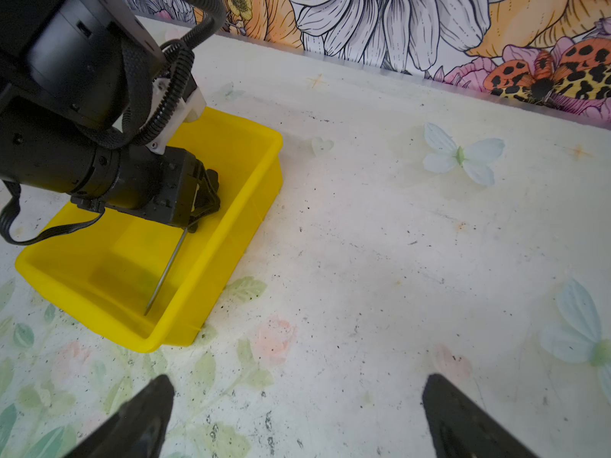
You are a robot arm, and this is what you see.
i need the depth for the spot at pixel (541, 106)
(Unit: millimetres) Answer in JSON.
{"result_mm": 408}

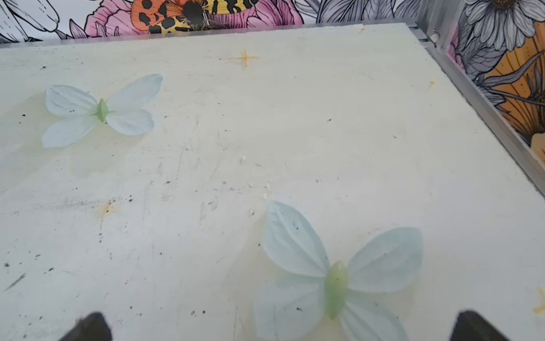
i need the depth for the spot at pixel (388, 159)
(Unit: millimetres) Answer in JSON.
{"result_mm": 275}

